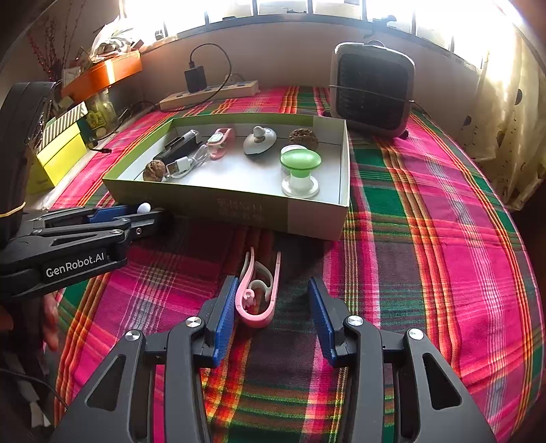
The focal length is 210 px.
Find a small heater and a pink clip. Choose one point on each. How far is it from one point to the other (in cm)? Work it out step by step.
Small heater: at (370, 77), depth ≈ 19.3 cm
Pink clip: at (245, 299), depth ≈ 11.2 cm
Gap in the image plane ≈ 27.0 cm
Depth gap = 19.3 − 11.2 = 8.1 cm
Distance = √(gap in the image plane² + depth gap²) = √(27.0² + 8.1²) = 28.2 cm
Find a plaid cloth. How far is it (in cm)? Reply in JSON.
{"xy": [429, 253], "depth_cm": 13.2}
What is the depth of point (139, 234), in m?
0.12
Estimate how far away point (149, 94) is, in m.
0.49
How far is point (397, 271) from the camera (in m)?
0.13
